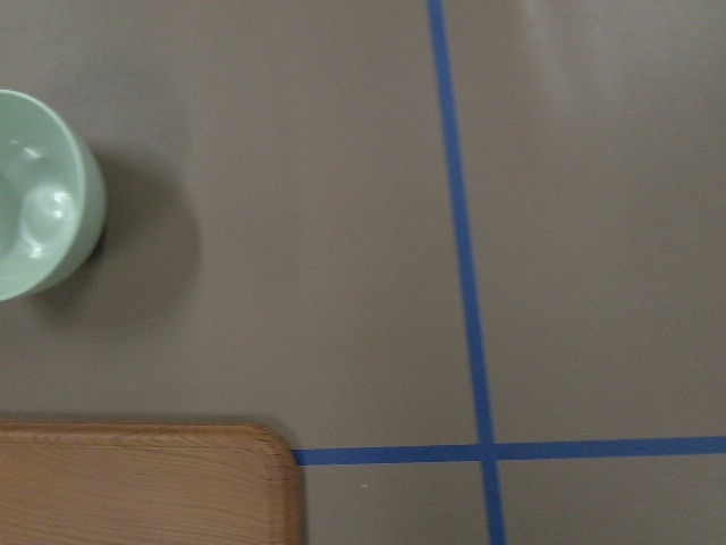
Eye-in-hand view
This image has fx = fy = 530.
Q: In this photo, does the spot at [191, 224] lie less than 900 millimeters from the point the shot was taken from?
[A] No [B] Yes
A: [B]
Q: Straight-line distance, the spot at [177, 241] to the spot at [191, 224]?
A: 15 millimeters
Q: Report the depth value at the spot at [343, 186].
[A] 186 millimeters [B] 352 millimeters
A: [B]
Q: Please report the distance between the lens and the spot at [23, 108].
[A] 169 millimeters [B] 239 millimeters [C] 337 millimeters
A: [C]
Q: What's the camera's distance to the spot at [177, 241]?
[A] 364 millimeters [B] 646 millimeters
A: [A]
